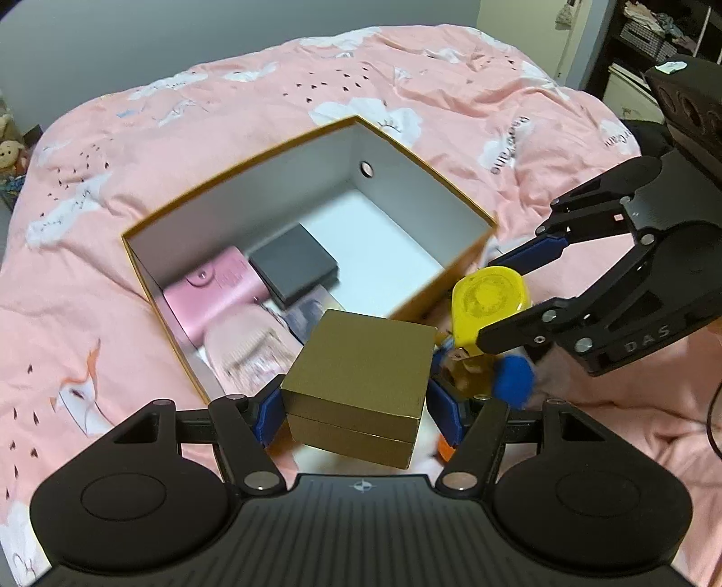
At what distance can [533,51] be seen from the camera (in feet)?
5.07

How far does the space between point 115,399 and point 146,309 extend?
4.26 inches

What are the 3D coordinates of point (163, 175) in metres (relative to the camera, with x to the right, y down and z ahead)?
(-0.259, -0.167, 0.365)

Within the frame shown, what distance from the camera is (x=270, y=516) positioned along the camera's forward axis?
5.0 cm

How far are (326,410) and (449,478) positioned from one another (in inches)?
2.70

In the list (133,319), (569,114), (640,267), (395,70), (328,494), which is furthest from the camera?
(395,70)

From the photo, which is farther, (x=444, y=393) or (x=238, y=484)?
(x=444, y=393)

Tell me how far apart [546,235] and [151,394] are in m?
0.36

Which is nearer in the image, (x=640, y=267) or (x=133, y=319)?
(x=640, y=267)

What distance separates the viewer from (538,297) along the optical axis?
0.978ft

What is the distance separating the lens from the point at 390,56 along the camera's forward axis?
2.320ft

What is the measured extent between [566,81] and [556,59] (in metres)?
0.16

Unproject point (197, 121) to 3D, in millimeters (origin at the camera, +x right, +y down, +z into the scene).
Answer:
(-258, -287, 431)

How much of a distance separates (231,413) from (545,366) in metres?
0.27

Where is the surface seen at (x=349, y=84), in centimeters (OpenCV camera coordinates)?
(-2.1, -41.9, 54.8)

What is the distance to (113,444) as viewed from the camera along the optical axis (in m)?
0.06

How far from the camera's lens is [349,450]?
13.3cm

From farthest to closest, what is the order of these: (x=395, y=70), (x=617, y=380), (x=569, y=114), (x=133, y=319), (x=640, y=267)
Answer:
1. (x=395, y=70)
2. (x=569, y=114)
3. (x=133, y=319)
4. (x=617, y=380)
5. (x=640, y=267)

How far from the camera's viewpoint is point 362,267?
0.39 m

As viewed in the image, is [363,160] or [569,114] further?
[569,114]

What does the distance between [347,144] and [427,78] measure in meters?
0.45

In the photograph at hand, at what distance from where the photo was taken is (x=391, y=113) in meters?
0.56

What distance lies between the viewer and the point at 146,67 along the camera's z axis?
107.1 centimetres
